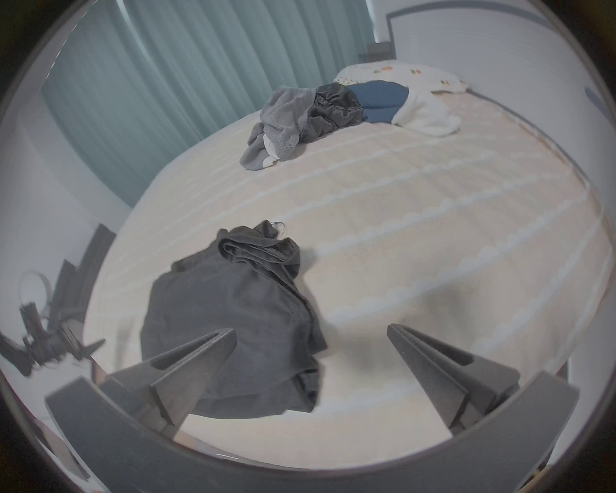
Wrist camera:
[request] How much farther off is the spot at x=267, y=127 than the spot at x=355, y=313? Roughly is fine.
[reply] ~172 mm.
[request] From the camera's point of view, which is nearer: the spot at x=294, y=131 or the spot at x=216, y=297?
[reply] The spot at x=216, y=297.
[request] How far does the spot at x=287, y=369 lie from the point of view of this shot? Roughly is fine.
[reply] ~124 mm.
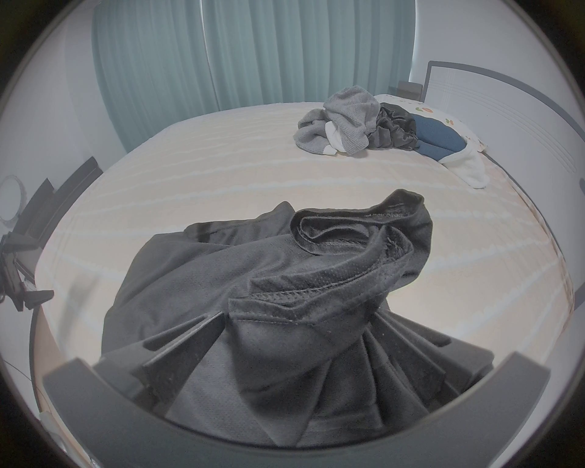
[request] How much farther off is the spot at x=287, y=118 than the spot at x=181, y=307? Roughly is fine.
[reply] ~422 mm.
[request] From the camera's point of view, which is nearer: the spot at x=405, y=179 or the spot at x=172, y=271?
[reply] The spot at x=172, y=271.
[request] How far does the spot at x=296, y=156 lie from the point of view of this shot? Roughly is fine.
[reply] ~289 mm.
